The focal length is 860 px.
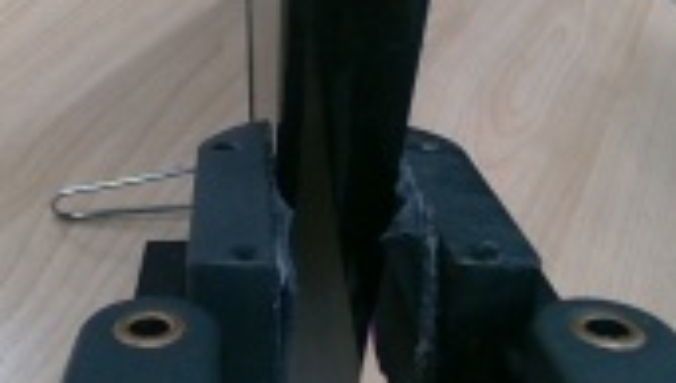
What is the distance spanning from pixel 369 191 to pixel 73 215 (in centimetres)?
22.3

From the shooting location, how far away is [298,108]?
0.288 feet

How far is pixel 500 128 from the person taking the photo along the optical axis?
0.427m

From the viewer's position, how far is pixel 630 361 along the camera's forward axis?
0.073 m

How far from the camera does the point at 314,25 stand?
80mm

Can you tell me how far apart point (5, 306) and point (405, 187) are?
0.201 m

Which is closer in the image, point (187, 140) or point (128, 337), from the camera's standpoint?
point (128, 337)

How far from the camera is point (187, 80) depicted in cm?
36.0

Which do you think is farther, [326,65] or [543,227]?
[543,227]

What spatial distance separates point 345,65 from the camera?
8.3 cm

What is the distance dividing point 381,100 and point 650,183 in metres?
0.388

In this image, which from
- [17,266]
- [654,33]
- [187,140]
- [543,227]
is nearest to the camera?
[17,266]

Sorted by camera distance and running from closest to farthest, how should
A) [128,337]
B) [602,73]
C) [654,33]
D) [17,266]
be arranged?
1. [128,337]
2. [17,266]
3. [602,73]
4. [654,33]

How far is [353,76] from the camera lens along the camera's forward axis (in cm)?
8.3

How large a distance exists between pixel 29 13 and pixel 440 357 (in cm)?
31.3

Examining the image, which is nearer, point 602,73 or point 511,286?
point 511,286

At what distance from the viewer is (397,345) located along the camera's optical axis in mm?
95

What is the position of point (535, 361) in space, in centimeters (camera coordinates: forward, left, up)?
(7.6, -1.7, -1.5)

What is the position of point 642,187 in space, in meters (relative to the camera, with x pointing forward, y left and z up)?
(0.440, -0.147, 0.002)

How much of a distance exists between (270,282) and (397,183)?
22 mm

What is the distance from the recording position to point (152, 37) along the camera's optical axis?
37.0 centimetres

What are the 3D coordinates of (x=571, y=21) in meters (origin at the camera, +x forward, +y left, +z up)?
(0.523, -0.135, 0.100)

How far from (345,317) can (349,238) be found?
13 mm
